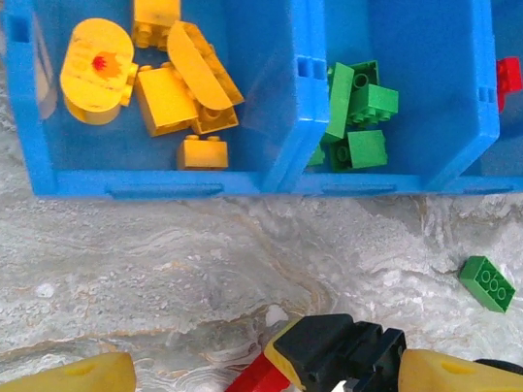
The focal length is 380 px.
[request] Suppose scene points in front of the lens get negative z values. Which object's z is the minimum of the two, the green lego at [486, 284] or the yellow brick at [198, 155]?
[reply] The green lego
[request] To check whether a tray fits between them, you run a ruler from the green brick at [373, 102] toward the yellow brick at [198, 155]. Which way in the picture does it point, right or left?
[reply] Left
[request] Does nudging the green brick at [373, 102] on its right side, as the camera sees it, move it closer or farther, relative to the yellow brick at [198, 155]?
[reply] Closer
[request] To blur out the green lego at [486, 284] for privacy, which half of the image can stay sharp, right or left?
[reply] Left
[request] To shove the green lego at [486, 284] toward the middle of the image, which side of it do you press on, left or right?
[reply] Right
